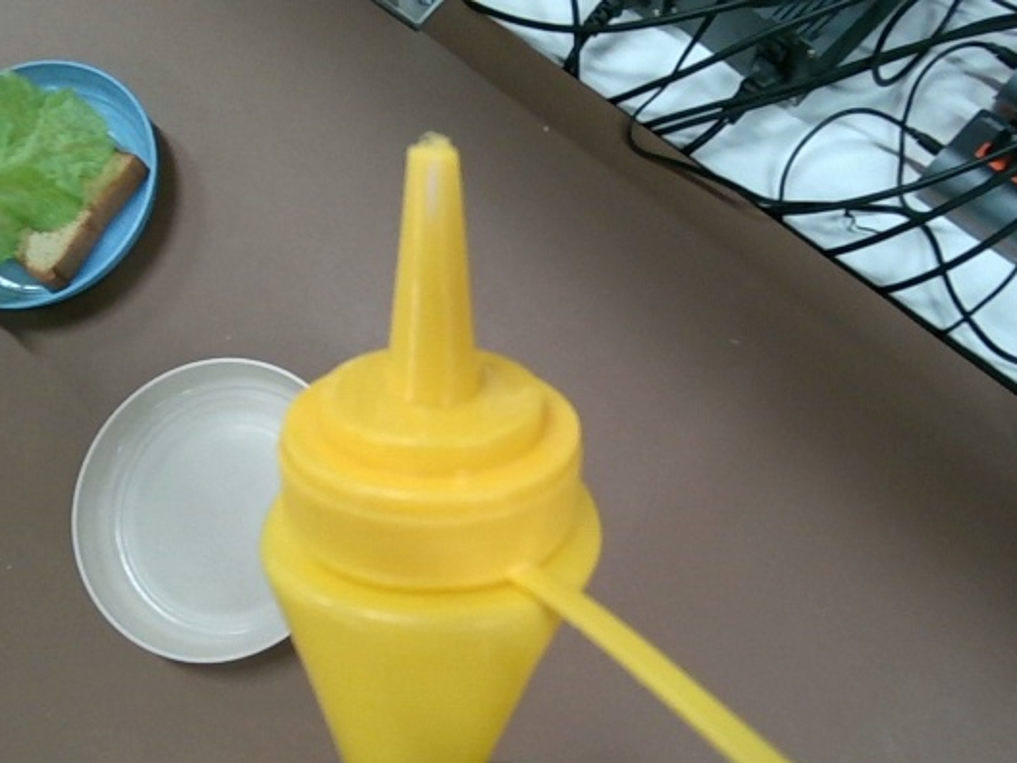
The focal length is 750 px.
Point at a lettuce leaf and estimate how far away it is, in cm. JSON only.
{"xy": [22, 182], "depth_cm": 52.2}
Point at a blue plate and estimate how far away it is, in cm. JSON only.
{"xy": [4, 288], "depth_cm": 53.6}
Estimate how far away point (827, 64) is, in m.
0.475
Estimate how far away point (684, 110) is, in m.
0.506
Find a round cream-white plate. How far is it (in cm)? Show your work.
Pixel: (176, 486)
Endpoints: (175, 657), (193, 364)
Apparent span = sqrt((193 - 175)^2 + (657 - 364)^2) = 294 px
True span ≈ 19.3 cm
Distance from the camera = focal length * true span / apparent span = 750 * 19.3 / 294 = 49.2 cm
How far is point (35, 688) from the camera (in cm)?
50.1
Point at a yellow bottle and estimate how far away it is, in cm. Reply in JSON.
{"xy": [434, 457], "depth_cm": 9.1}
